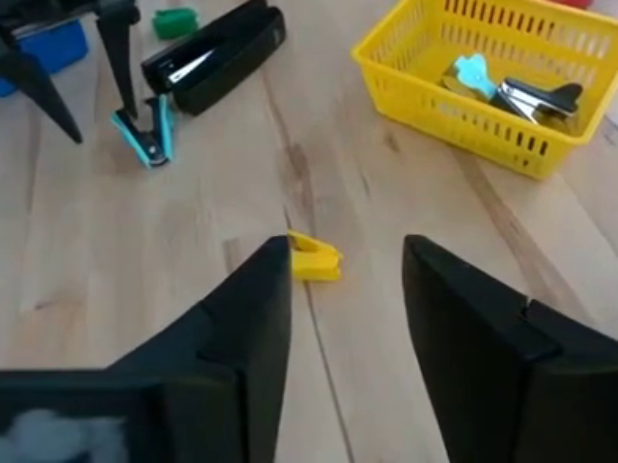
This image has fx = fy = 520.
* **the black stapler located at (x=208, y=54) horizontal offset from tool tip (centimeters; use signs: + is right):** -9.0
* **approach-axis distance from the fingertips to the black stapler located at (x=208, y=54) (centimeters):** 31.2
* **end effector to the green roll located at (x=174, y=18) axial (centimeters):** 38.0
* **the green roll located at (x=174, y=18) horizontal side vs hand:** left
